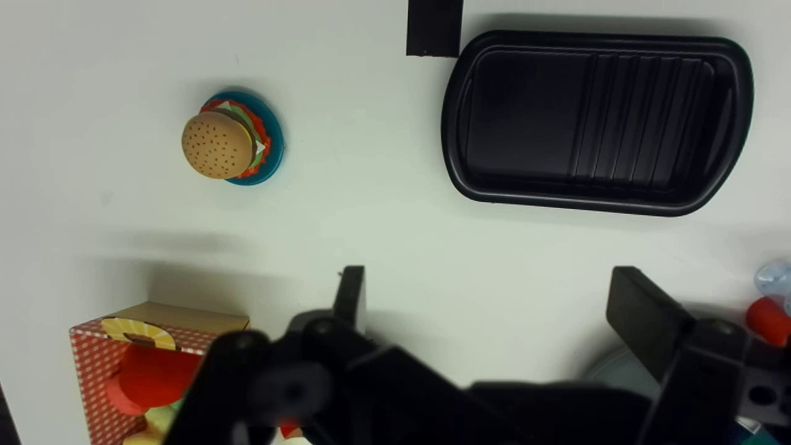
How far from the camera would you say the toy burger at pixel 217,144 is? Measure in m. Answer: roughly 0.430 meters
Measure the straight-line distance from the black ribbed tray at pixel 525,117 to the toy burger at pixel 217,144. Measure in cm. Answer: roughly 29.5 centimeters
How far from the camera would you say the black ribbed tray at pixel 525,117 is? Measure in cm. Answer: roughly 43.3 centimeters
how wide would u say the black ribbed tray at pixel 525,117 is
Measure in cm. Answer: roughly 15.6 centimeters
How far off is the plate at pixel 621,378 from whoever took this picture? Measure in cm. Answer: roughly 51.0 centimeters
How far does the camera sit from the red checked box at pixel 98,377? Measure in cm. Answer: roughly 52.8 centimeters
